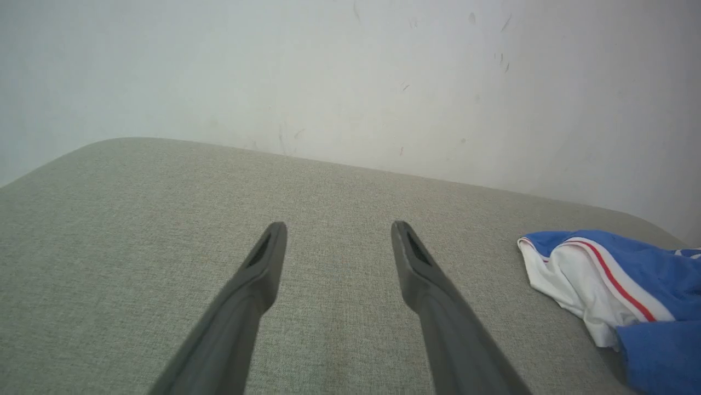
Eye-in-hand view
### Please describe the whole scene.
Two dark gripper fingers reach over a mostly empty surface covered in greyish, fabric-like material. A crumpled piece of cloth lies at the right edge, and a plain wall with some scuff marks stands behind.

### Say the depth of pixel [252, 202]. I need it in centimetres. Digits only.
30.5

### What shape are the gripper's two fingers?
They are long and narrow with rounded tips, slanting inward toward each other.

### How far is pixel [394, 200] from where the picture was taken? I need it in centimetres. Digits only.
36.0

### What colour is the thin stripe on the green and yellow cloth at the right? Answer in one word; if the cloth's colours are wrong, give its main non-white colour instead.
Blue

### Tell me the distance from the camera to the pale wall at [351, 71]. I need it in centimetres. Digits only.
51.7

